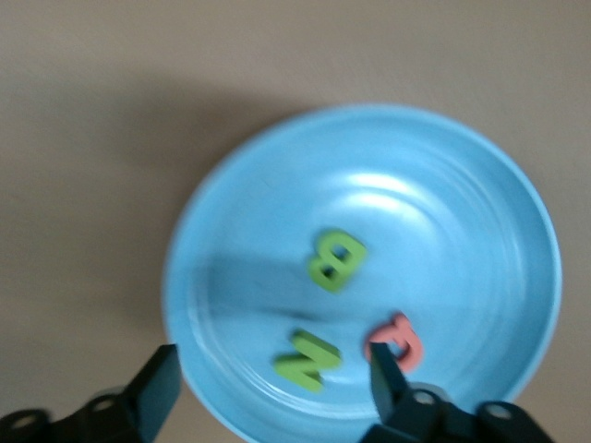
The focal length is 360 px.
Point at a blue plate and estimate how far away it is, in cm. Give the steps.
Position in the image: (462, 166)
Endpoints: (165, 320), (551, 222)
Apparent span = sqrt((551 - 165)^2 + (320 - 222)^2) = 398 px
Actual span ≈ 19.6 cm
Depth = focal length * actual span / apparent span = 360 * 19.6 / 398 = 17.7 cm
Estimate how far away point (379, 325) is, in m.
0.203
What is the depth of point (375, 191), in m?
0.184
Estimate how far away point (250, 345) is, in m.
0.201
